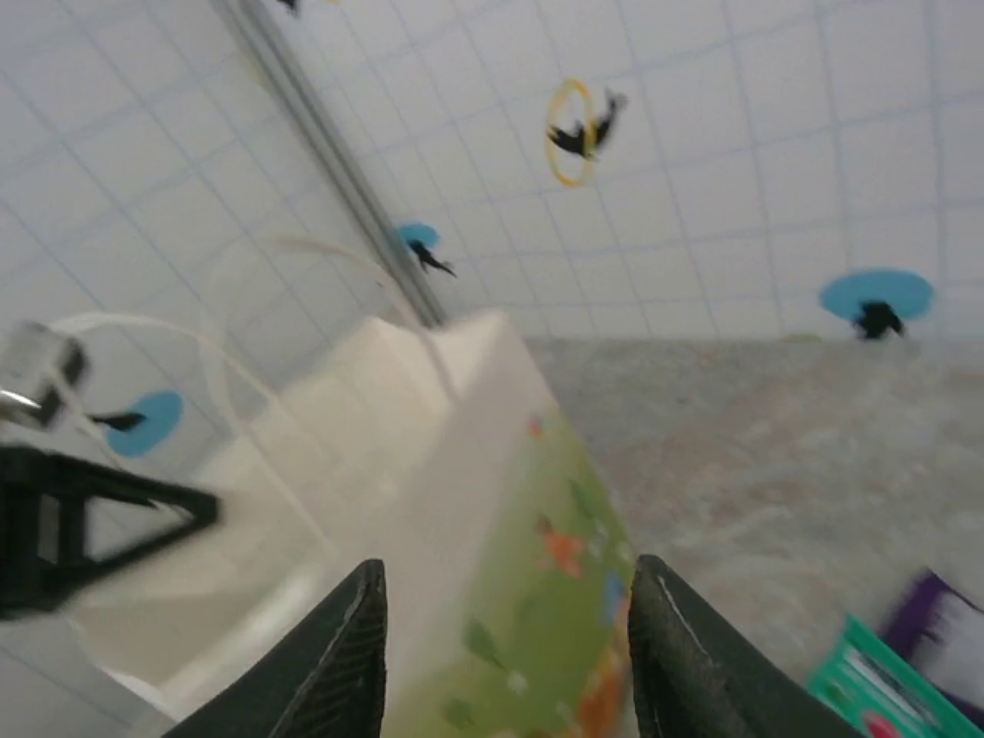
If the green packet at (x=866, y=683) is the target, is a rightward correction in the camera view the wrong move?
no
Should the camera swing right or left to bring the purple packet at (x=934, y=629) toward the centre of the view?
right
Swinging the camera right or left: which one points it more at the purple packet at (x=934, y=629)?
right
